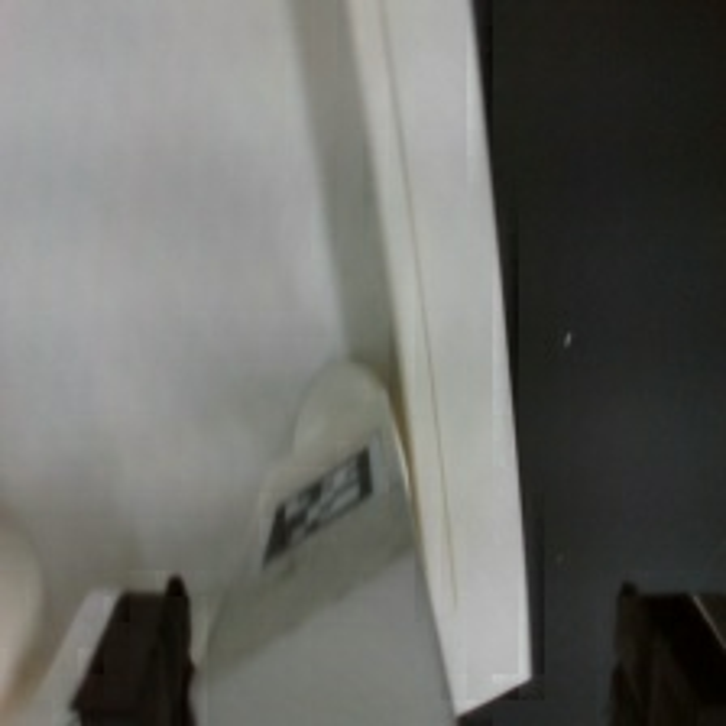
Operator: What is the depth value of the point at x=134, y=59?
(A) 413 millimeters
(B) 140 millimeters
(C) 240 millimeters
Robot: (B)
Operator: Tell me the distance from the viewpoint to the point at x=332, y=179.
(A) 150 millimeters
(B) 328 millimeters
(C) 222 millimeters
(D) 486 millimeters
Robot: (A)
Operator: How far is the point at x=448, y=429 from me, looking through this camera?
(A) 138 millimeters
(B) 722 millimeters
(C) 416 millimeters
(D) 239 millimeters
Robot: (A)
